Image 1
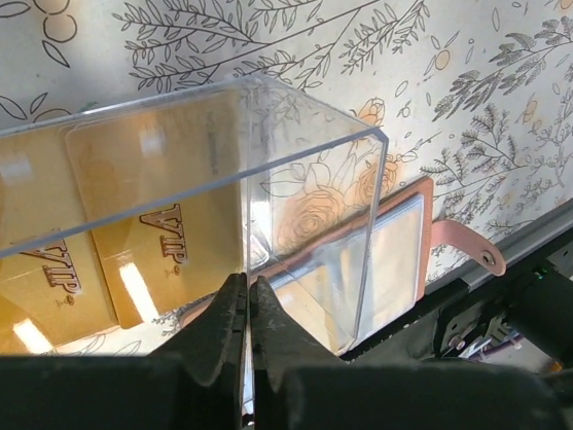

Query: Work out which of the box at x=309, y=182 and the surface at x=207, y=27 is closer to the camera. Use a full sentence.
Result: Depth-wise, of the box at x=309, y=182 and the surface at x=207, y=27, the nearer is the surface at x=207, y=27.
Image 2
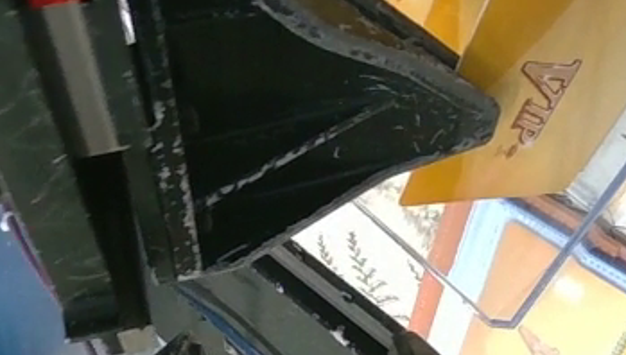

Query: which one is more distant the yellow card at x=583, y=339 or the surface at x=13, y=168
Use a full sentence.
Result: Out of the yellow card at x=583, y=339 and the surface at x=13, y=168, the one further from the camera is the yellow card at x=583, y=339.
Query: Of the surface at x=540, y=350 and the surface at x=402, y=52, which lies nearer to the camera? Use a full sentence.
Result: Between the surface at x=540, y=350 and the surface at x=402, y=52, the one closer to the camera is the surface at x=402, y=52.
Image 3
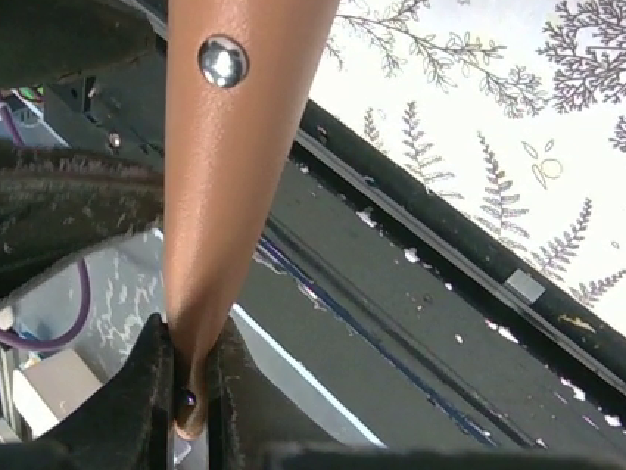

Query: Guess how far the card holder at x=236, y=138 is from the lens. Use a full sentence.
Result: The camera sees the card holder at x=236, y=138 at a depth of 8.7 centimeters.
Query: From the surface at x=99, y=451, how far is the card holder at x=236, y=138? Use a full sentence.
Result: Between the surface at x=99, y=451 and the card holder at x=236, y=138, the distance is 4.4 centimeters.
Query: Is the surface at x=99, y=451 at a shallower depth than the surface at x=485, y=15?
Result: yes
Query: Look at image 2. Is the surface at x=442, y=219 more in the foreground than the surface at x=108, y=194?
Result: no
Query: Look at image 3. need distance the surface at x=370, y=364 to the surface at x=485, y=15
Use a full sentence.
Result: The estimated distance from the surface at x=485, y=15 to the surface at x=370, y=364 is 18.3 centimeters.
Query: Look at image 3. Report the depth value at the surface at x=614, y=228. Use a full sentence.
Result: The picture puts the surface at x=614, y=228 at a depth of 23.8 centimeters.
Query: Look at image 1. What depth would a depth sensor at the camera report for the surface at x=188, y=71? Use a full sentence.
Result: Seen from the camera, the surface at x=188, y=71 lies at a depth of 14.8 centimeters.
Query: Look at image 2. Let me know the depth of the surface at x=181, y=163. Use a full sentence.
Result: The camera is separated from the surface at x=181, y=163 by 13.1 centimeters.
